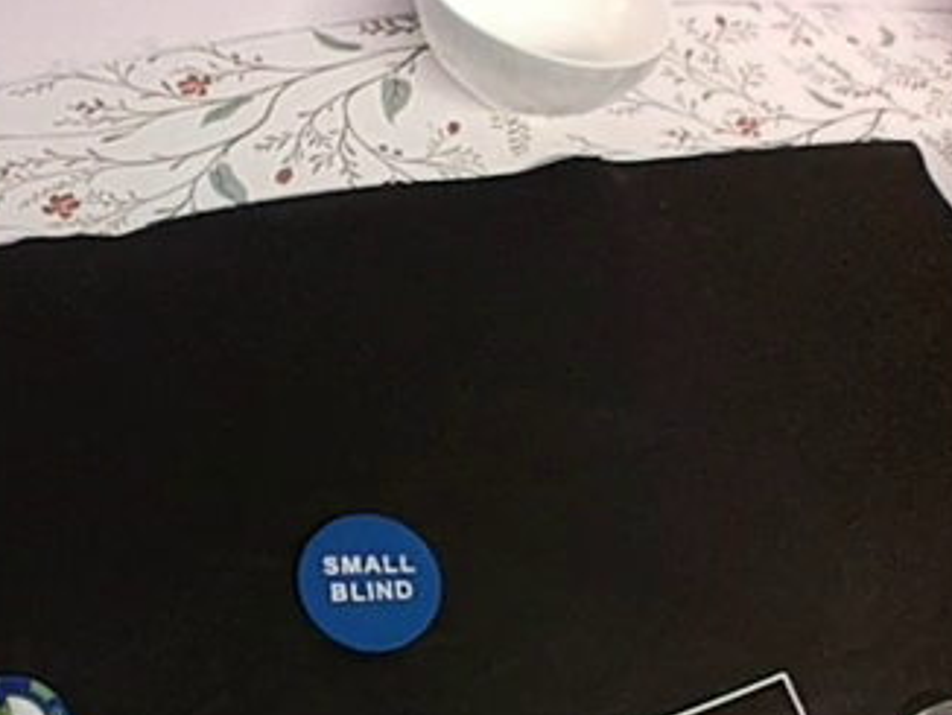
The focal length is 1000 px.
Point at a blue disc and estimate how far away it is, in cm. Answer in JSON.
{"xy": [369, 582], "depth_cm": 33.4}
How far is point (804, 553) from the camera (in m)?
0.366
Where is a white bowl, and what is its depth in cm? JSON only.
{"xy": [544, 18], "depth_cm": 44.5}
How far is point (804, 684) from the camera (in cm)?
34.2
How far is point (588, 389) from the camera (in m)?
0.382
